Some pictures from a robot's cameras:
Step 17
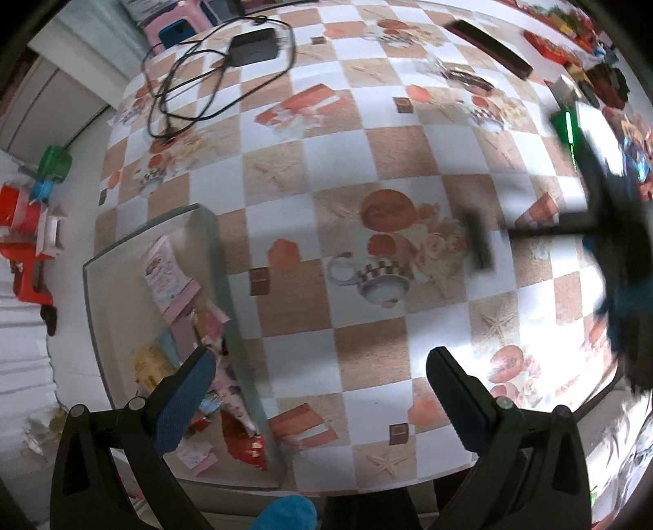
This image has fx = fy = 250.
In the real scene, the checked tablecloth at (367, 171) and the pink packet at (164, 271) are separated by 8.3 inches, point to point.
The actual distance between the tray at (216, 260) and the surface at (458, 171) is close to 9.8 inches.
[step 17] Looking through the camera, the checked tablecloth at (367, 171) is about 8.4 inches away.
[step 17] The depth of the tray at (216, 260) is 8.5 inches.
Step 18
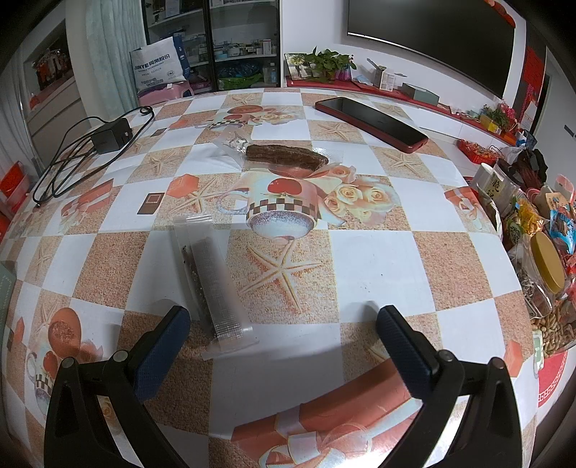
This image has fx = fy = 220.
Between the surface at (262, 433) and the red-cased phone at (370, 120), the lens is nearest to the surface at (262, 433).
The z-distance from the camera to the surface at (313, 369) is 3.7 inches.
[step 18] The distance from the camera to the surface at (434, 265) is 4.9 inches.
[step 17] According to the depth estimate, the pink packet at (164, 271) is 8.1 inches from the camera.
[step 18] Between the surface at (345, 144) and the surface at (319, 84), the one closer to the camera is the surface at (345, 144).
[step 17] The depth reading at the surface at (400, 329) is 8.1 inches.
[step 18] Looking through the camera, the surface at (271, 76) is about 46.6 inches away.
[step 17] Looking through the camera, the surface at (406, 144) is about 8.3 inches away.
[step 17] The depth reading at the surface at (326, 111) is 8.6 inches.
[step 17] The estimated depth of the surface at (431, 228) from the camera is 8.1 inches.
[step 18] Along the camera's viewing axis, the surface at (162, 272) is 4.8 inches out.
